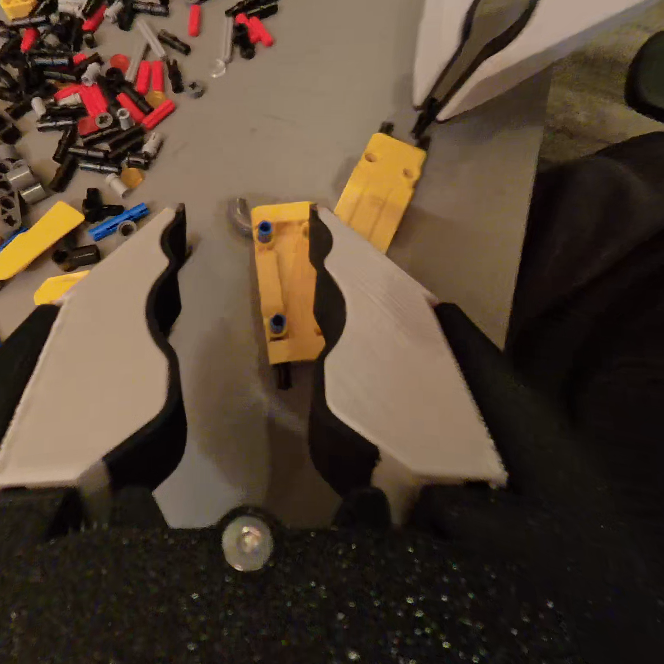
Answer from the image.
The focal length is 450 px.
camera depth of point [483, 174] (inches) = 7.6
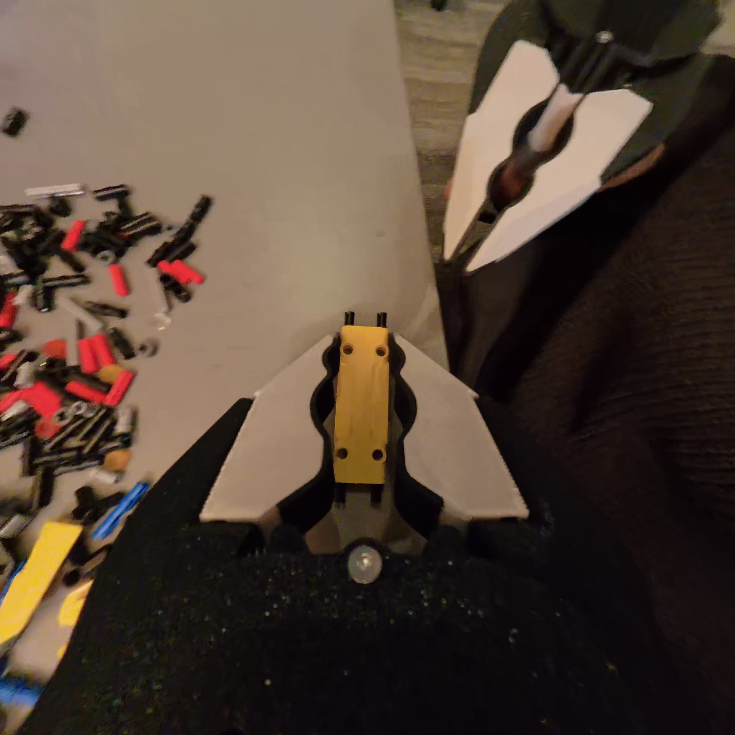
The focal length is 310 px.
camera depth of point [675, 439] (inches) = 5.4
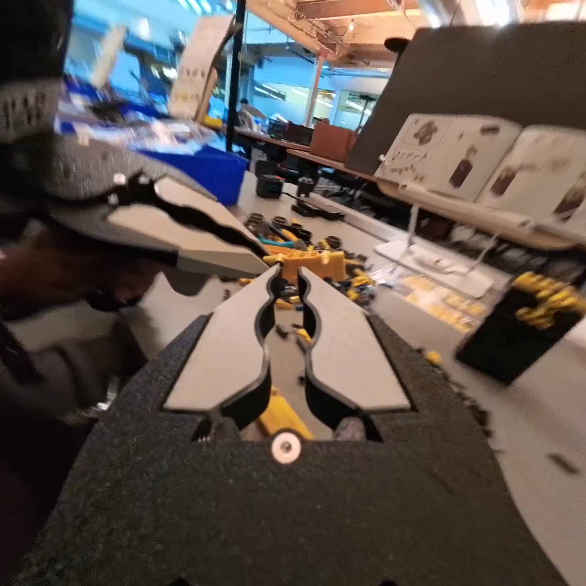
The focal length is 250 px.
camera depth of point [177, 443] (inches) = 2.2
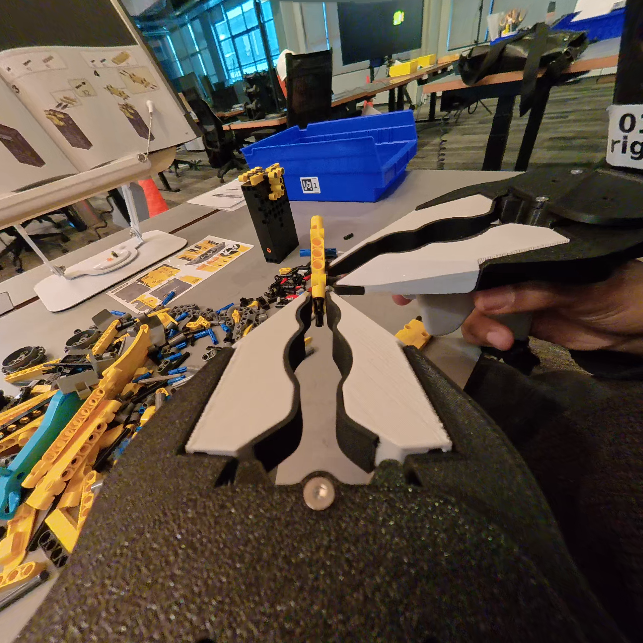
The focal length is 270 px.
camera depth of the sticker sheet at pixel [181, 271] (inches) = 16.4
